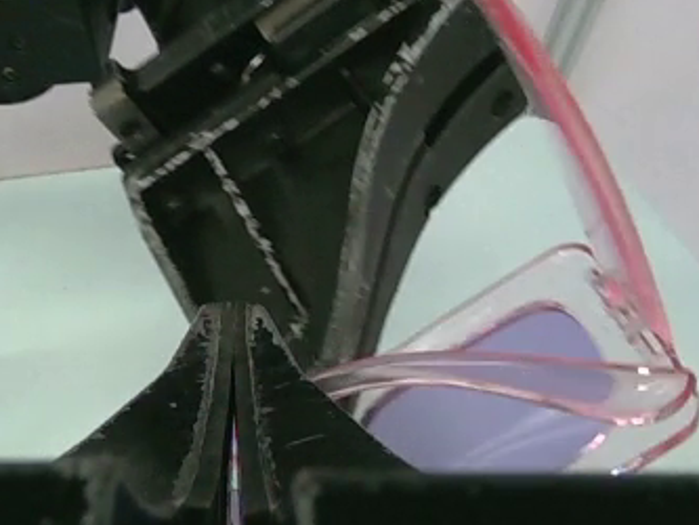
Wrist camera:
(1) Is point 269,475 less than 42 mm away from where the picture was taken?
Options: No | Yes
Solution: No
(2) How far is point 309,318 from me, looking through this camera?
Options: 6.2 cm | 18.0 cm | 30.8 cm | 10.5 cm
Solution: 18.0 cm
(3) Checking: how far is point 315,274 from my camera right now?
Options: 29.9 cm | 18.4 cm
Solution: 18.4 cm
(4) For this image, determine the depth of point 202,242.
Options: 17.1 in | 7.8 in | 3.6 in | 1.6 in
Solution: 7.8 in
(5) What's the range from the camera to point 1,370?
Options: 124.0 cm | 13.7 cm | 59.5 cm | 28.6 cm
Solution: 59.5 cm
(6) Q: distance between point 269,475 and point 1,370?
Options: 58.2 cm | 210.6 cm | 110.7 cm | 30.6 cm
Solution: 58.2 cm
